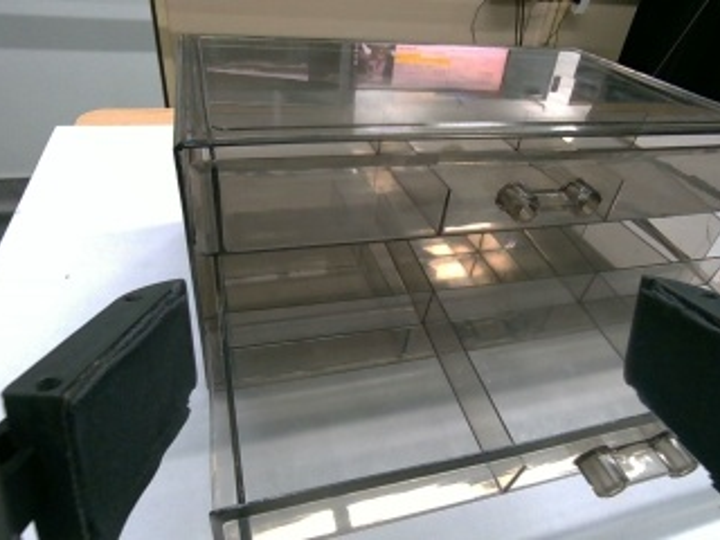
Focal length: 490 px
point (669, 250) depth value - 223 mm
point (185, 437) vs point (318, 46) nearer - point (185, 437)
lens-to-point (16, 82) distance - 1133 mm
which farther point (568, 496) or point (23, 147) - point (23, 147)
